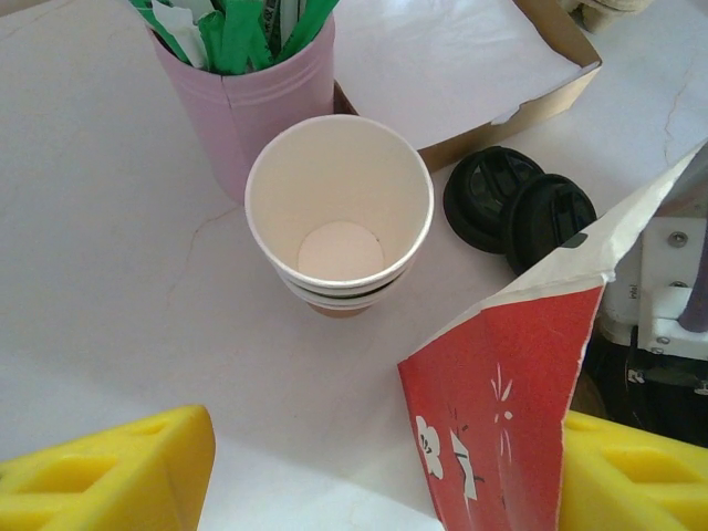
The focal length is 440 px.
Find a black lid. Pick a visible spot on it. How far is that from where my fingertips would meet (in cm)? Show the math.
Where the fingertips would meet: pixel (362, 426), depth ≈ 9.4 cm
Black lid: pixel (549, 209), depth ≈ 32.2 cm
Forward = object depth − fingertip depth = 32.2 − 9.4 = 22.8 cm
Right of the fingertips ≈ 14.3 cm
Down from the fingertips ≈ -7.6 cm
Total distance = √(forward² + right² + down²) = √(22.8² + 14.3² + (-7.6)²) = 28.0 cm
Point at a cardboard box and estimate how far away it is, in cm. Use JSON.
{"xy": [551, 21], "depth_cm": 39.0}
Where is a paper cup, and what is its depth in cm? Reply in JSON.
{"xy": [340, 188], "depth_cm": 26.6}
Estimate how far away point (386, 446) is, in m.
0.310
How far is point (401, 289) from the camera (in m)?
0.348
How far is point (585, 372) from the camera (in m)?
0.279
